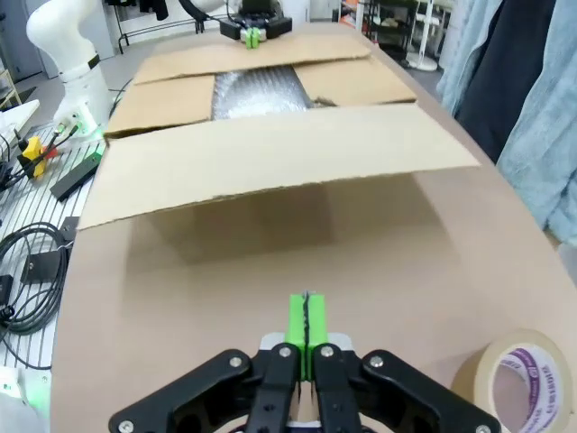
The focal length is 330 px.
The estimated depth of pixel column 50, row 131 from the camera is 0.798 m.
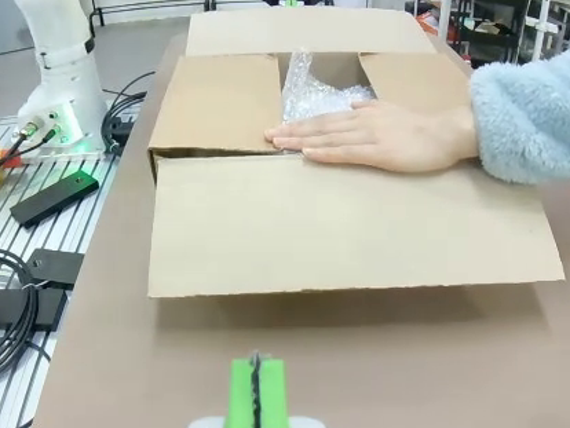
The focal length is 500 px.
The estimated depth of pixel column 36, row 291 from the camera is 0.580 m.
